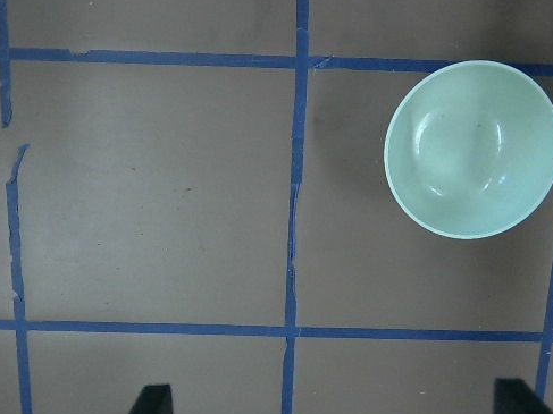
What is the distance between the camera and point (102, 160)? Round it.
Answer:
Point (102, 160) sits about 0.46 meters away.
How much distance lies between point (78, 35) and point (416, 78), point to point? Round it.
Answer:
~0.28 meters
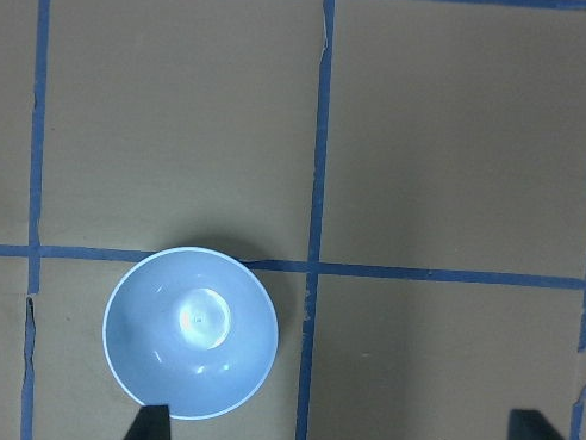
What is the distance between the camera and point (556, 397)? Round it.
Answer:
Point (556, 397) sits about 0.49 meters away.
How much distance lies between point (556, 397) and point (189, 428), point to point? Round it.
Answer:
~0.33 meters
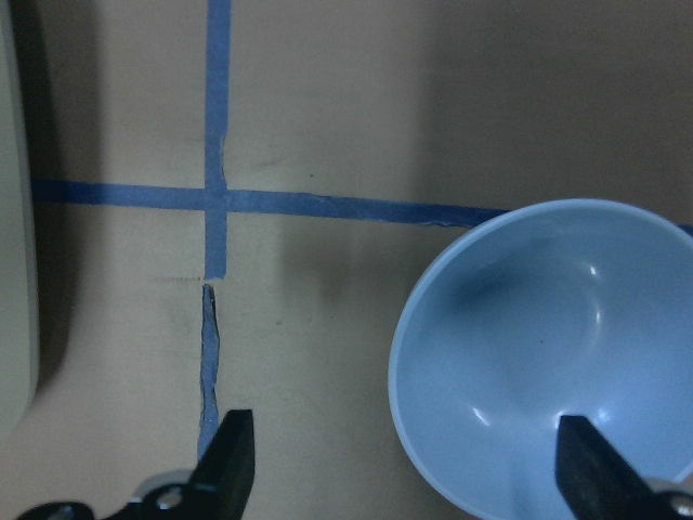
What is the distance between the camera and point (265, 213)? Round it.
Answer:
Point (265, 213) sits about 0.23 meters away.
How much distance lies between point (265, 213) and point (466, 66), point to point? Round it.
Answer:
~0.11 meters
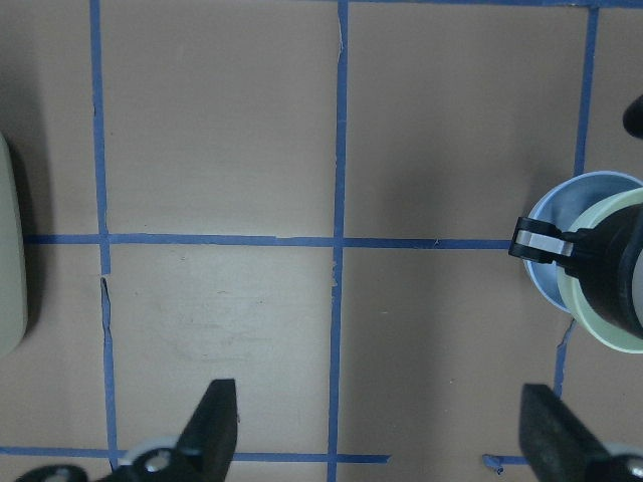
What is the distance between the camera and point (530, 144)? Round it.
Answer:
Point (530, 144) sits about 0.47 meters away.
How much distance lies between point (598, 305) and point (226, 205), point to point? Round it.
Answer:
~0.34 meters
